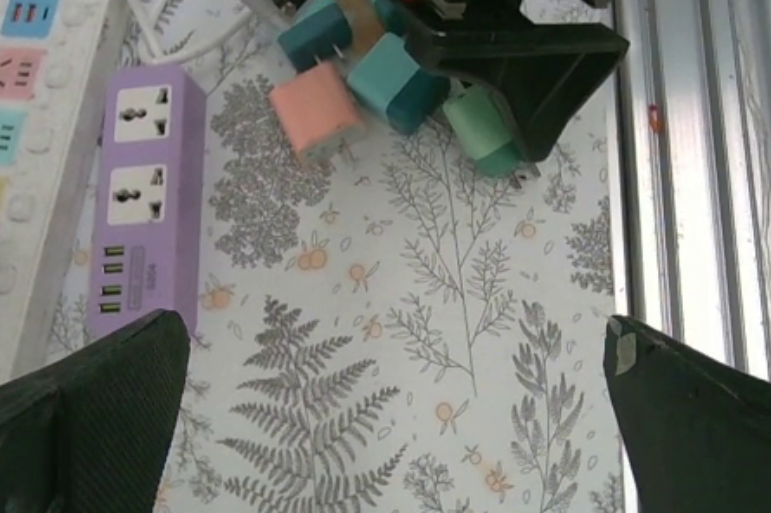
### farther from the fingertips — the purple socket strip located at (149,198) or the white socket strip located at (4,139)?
white socket strip

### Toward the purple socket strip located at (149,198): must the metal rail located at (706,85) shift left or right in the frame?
left

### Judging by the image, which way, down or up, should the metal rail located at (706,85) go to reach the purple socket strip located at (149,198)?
down

